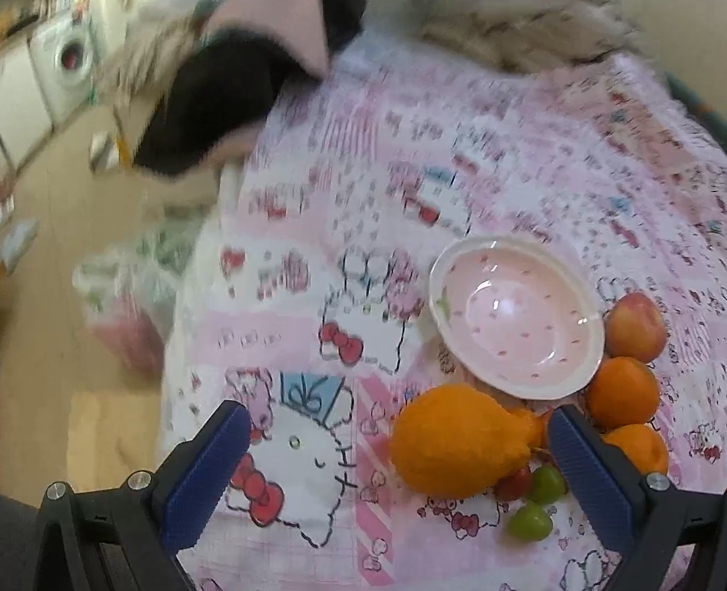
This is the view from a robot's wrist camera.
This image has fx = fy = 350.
1. hey which is further back, the pink bowl near (516, 318) or the necked orange citrus near (461, 446)
pink bowl
2. Give the 3D distance separating the necked orange citrus near (461, 446) and the plastic bag near (128, 304). [mm] Digits only.
676
3. depth of the plastic bag near (128, 304)
[mm] Digits only.
597
4. Which sits in front relative to the camera, the red apple near (634, 327) or the pink patterned bedspread near (594, 179)?
red apple
5. From where the camera sits, does the surface at (271, 66) lie nearer than the surface at (537, 88)?
Yes
